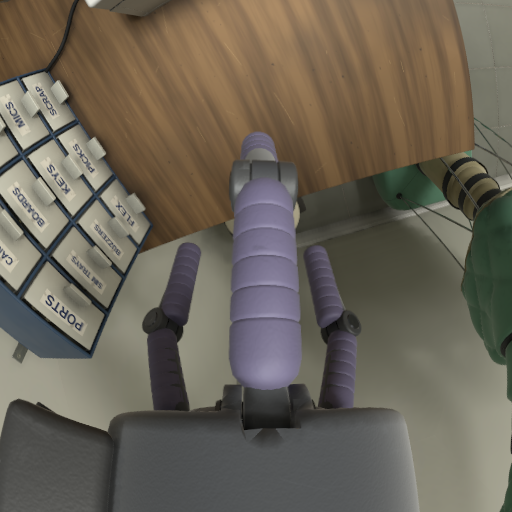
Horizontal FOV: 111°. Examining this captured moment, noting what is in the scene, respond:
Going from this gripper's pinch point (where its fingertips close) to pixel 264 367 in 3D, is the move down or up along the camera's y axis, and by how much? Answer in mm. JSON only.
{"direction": "down", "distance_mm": 30}

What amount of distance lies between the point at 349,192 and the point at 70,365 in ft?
3.951

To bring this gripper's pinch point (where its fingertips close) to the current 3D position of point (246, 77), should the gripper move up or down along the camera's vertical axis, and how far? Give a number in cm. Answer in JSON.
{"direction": "up", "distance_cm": 18.7}

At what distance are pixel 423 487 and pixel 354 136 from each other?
82.5 centimetres

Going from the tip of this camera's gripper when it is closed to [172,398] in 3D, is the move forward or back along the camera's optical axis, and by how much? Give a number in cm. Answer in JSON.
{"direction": "back", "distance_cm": 4.9}

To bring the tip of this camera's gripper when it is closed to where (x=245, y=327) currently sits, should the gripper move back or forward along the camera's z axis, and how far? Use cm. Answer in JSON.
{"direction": "back", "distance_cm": 8.6}

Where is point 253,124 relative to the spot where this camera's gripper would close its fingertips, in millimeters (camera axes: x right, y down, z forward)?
(-2, -144, 157)

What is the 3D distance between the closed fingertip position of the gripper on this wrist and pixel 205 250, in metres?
0.854

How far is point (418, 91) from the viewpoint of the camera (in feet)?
0.766

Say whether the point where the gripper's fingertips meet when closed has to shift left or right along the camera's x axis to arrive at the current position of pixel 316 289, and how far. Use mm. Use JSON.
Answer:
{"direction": "right", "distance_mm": 31}

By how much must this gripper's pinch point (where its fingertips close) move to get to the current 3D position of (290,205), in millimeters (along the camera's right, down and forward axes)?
(9, 0, -72)

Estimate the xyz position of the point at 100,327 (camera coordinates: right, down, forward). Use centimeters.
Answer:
(-17.5, 8.1, 25.6)

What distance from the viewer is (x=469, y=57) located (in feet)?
2.038

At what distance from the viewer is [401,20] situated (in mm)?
178

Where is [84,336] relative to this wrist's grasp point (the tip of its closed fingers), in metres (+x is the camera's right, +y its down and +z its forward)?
(-0.179, 0.096, 0.099)

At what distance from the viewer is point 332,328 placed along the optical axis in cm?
11.7

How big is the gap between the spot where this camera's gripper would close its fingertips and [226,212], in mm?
255

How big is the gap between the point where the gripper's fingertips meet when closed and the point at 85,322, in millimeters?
225

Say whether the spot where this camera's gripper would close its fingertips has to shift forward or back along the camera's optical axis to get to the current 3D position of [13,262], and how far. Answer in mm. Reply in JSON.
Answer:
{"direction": "forward", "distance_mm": 40}

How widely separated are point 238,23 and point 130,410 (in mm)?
665
